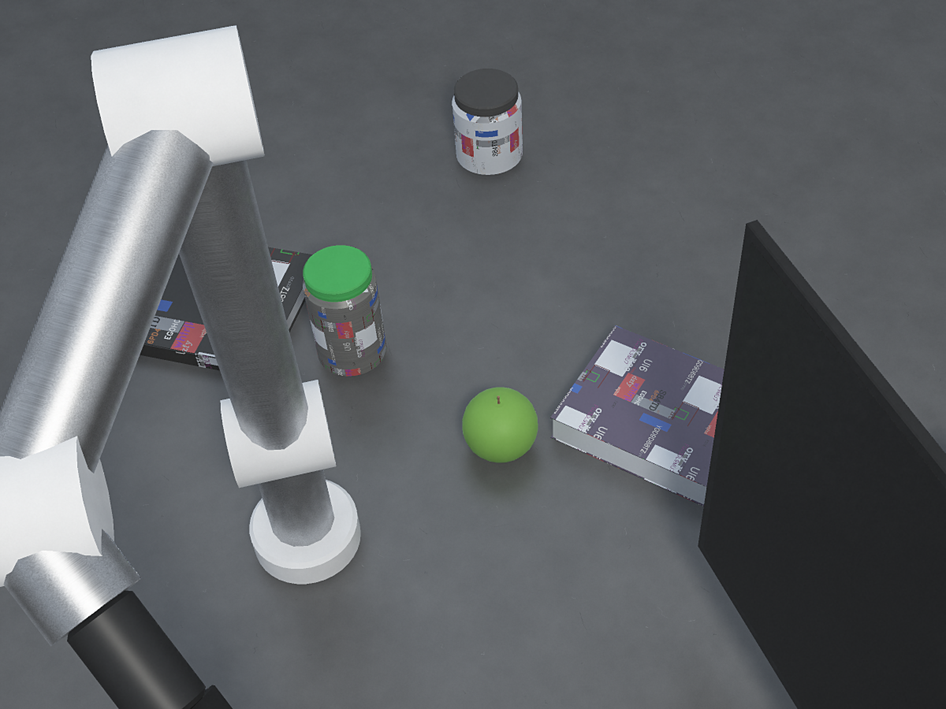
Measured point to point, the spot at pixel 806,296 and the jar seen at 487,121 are 0.8 m apart.
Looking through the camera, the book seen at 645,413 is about 1.3 m away.
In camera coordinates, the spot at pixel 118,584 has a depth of 0.7 m.
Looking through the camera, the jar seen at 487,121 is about 1.5 m away.
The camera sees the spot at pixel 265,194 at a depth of 1.6 m.
